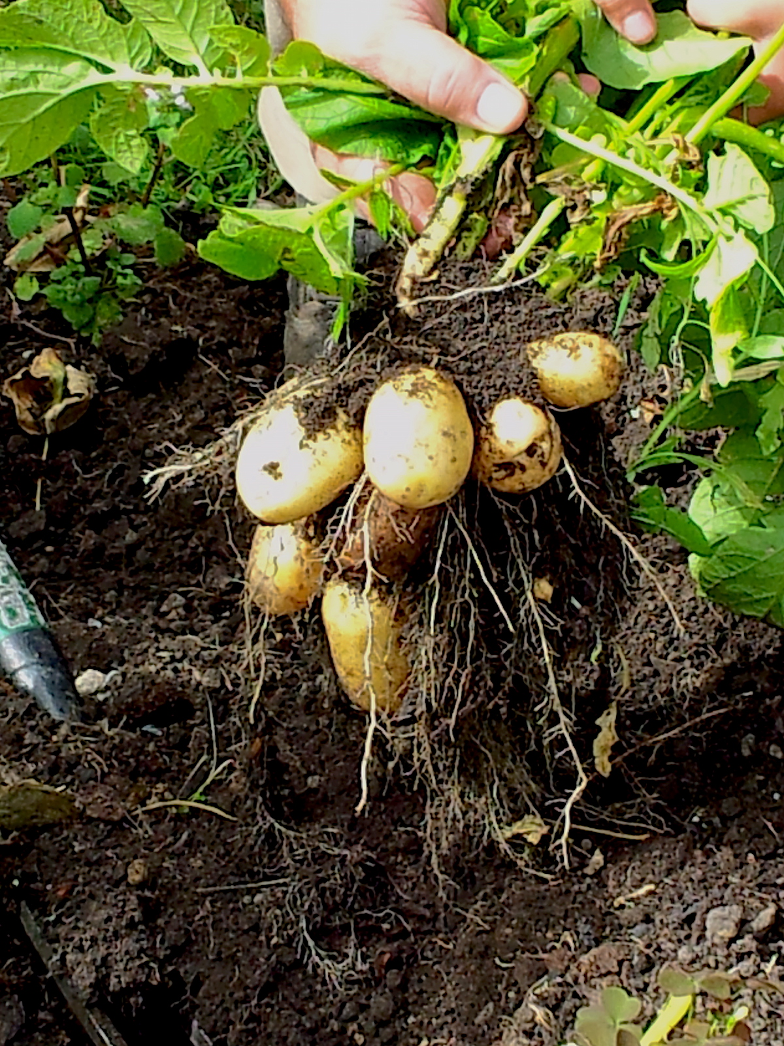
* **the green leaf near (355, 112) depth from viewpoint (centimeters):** 83
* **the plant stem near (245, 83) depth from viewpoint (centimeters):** 81
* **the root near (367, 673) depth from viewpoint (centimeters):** 91
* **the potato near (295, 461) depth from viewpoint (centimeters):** 85
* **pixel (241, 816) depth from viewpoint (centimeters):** 101
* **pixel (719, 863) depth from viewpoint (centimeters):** 98
